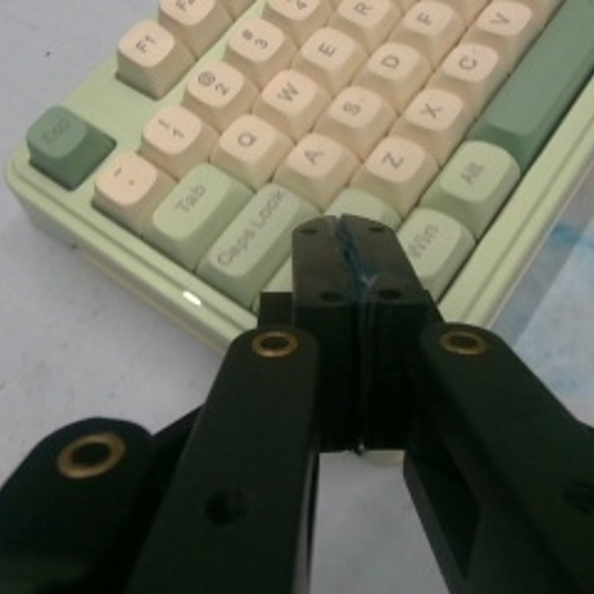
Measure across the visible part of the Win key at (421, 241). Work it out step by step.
Actual size ≈ 1.6 cm
Endpoints: (402, 229), (458, 266)
Size in pixels = √((458 - 402)² + (266 - 229)²) = 67 px
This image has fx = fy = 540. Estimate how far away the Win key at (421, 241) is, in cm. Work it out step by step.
Depth = focal length × actual size / size in pixels = 540 × 1.6 / 67 = 12.9 cm
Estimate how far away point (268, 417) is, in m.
0.06
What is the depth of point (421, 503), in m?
0.08
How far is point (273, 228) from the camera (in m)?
0.14
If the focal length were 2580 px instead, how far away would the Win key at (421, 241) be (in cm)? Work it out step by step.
Depth = focal length × actual size / size in pixels = 2580 × 1.6 / 67 = 61.6 cm
